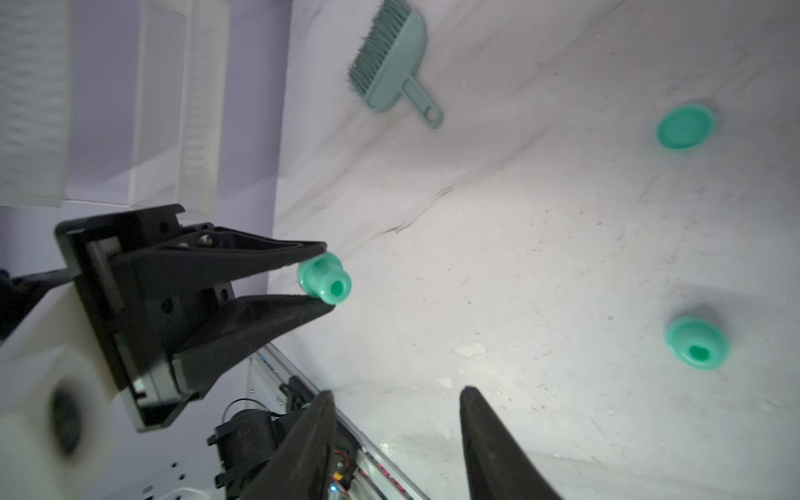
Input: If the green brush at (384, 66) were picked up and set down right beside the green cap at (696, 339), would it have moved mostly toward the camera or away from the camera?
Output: toward the camera
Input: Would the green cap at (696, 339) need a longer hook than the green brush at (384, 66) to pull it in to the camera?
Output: no
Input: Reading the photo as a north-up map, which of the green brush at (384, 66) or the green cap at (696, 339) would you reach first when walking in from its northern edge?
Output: the green brush
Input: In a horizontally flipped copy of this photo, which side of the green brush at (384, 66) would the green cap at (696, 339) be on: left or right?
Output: left
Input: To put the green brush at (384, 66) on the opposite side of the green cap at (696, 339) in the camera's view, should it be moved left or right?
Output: right
